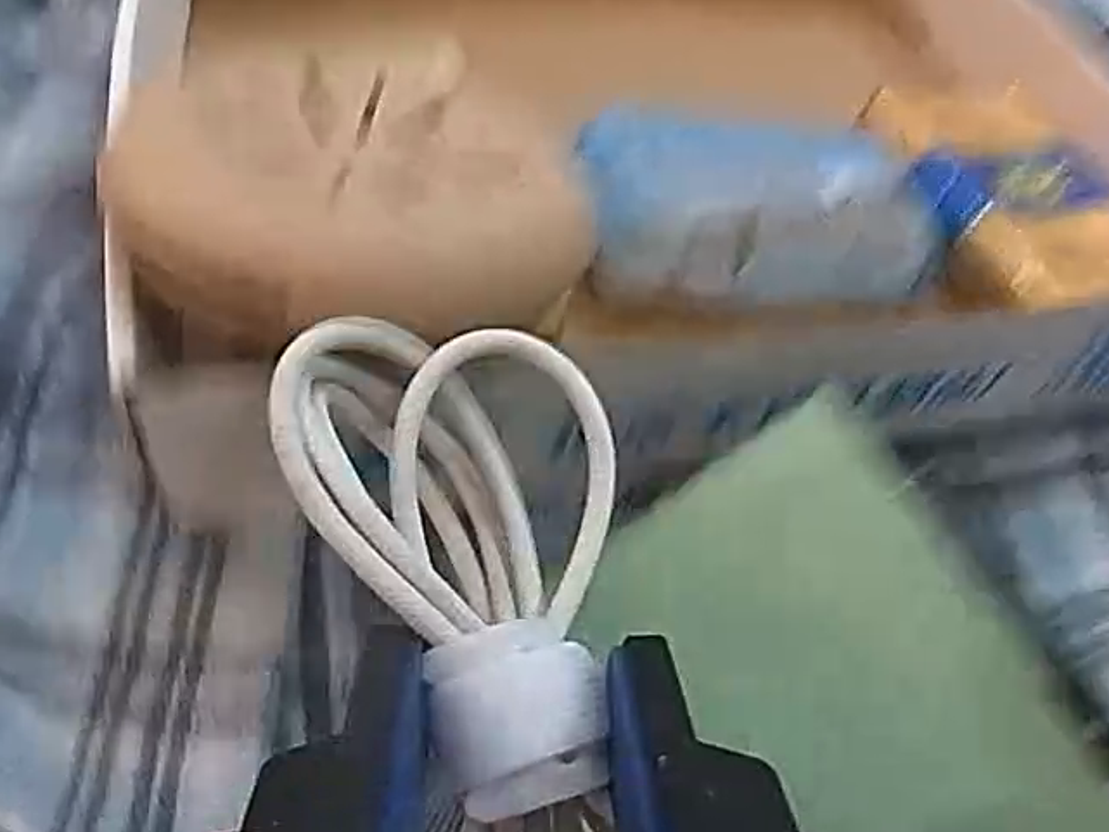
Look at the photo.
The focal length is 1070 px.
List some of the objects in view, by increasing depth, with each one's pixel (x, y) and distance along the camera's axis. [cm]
1. blue plastic package: [691, 210], 20.5 cm
2. yellow snack packet: [912, 121], 25.1 cm

